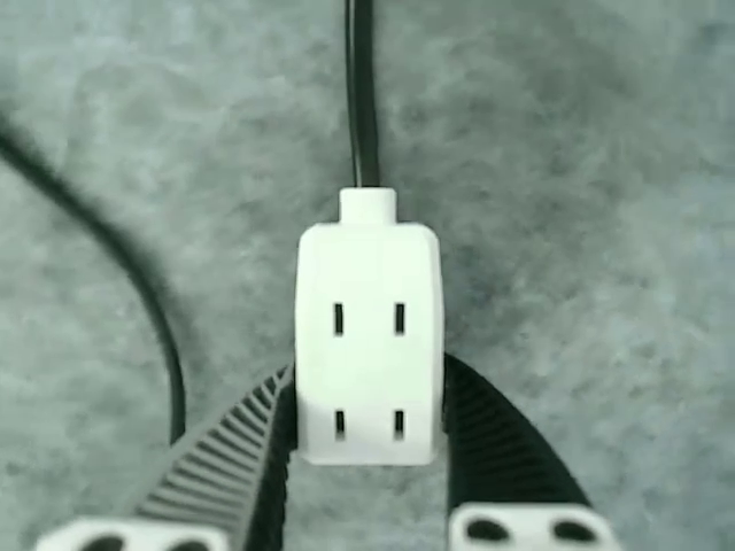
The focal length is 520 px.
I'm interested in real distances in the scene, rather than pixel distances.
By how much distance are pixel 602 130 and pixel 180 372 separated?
11.0 cm

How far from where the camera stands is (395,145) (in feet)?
0.36

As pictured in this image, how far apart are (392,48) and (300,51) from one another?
0.059 feet

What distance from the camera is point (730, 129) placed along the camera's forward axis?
4.44 inches

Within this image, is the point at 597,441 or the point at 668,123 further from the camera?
the point at 597,441

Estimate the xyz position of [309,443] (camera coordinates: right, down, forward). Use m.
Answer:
(-0.011, 0.034, 0.106)

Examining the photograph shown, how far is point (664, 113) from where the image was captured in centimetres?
11.1

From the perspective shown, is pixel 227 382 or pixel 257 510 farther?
pixel 227 382

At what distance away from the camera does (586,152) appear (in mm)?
113

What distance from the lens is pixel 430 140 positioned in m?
0.11

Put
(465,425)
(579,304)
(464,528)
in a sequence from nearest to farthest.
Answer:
(464,528) → (465,425) → (579,304)

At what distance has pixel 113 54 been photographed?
0.328ft

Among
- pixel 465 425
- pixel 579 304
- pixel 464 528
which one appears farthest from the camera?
pixel 579 304

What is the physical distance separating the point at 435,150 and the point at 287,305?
4.8 cm

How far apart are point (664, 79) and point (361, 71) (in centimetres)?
6.3

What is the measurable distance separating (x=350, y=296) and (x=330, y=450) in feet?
0.10

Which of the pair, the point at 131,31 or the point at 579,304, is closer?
the point at 131,31

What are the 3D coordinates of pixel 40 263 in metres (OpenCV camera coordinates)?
(-0.071, -0.003, 0.114)

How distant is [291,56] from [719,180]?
98 millimetres

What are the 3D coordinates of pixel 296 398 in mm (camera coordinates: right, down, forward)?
(-14, 25, 107)

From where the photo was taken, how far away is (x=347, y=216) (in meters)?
0.10

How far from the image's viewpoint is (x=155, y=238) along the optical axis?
0.11 m

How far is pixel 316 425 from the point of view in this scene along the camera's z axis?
4.14 inches
